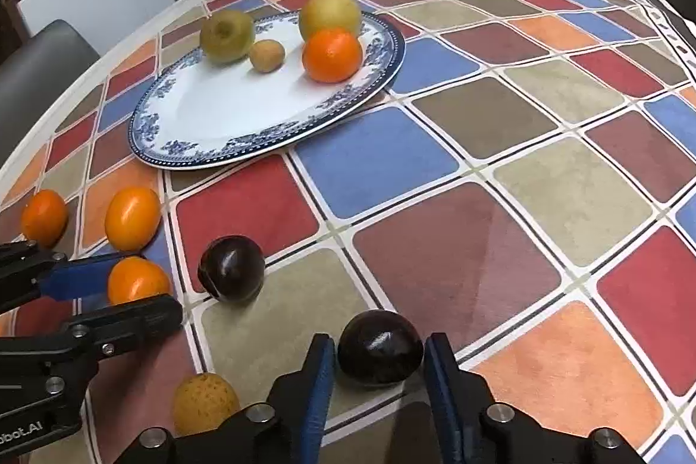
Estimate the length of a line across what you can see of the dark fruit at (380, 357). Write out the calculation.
Real size ≈ 2.6 cm
Edge pixels: (380, 310), (380, 385)
Size in the image = 385 - 310 = 75 px
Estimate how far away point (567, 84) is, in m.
0.219
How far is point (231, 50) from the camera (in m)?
0.254
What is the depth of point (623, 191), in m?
0.164
